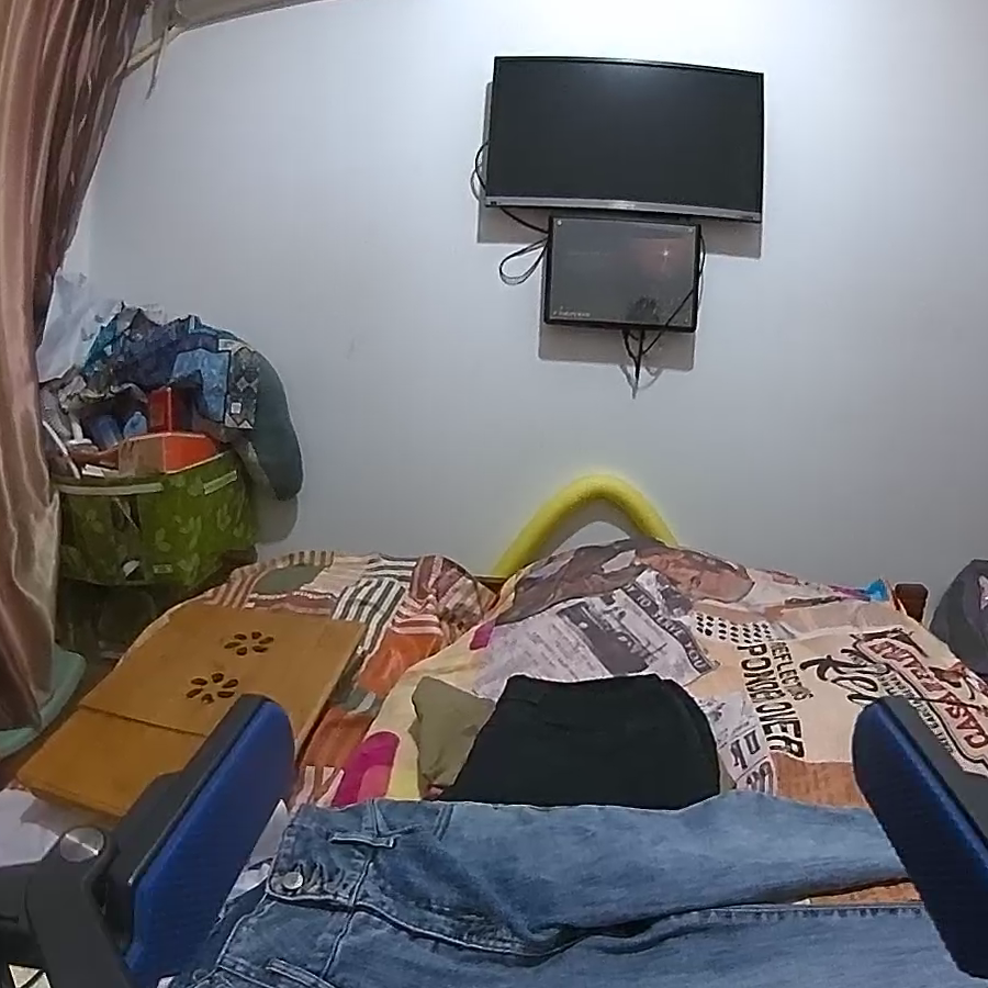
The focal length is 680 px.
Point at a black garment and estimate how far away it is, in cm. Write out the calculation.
Location: (633, 741)
Opposite edges: (473, 742), (714, 742)
Size in the image = 714 - 473 = 241 px
Physical size ≈ 23.5 cm
Depth = focal length × physical size / size in the image = 680 × 23.5 / 241 = 66.3 cm
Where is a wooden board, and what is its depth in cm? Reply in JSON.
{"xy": [152, 711], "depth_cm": 71.8}
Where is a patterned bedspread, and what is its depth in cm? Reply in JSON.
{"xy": [779, 657], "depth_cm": 89.0}
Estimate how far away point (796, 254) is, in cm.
169.4
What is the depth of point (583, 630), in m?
0.94
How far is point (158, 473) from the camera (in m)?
1.41
